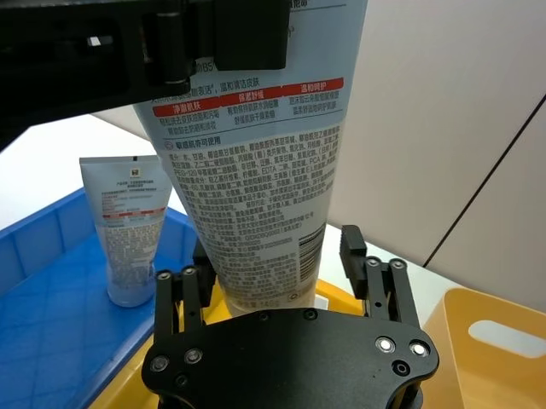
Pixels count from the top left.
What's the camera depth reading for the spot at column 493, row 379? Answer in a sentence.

The estimated depth of the spot at column 493, row 379 from the camera is 0.373m.

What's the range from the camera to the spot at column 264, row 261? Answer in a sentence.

The spot at column 264, row 261 appears at a camera distance of 0.137m.

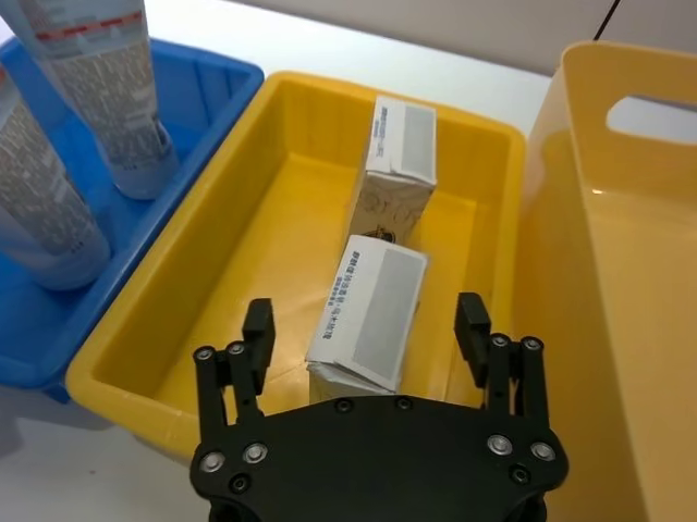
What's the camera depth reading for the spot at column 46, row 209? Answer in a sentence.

The estimated depth of the spot at column 46, row 209 from the camera is 0.215m.

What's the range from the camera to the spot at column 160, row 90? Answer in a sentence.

The spot at column 160, row 90 appears at a camera distance of 0.325m.

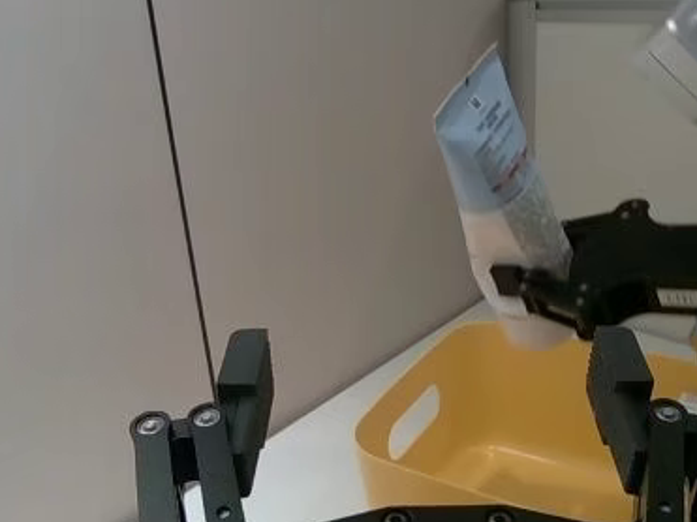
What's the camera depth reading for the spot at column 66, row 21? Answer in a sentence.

The estimated depth of the spot at column 66, row 21 from the camera is 0.442m.

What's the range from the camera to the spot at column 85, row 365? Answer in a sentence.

The spot at column 85, row 365 appears at a camera distance of 0.519m.

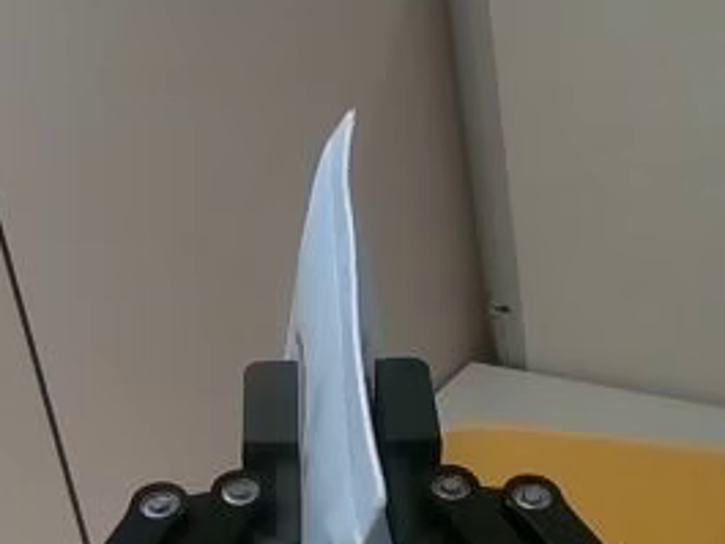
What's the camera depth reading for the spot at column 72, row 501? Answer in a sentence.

The estimated depth of the spot at column 72, row 501 from the camera is 0.590m.

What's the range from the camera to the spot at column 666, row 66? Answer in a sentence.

The spot at column 666, row 66 appears at a camera distance of 0.706m.

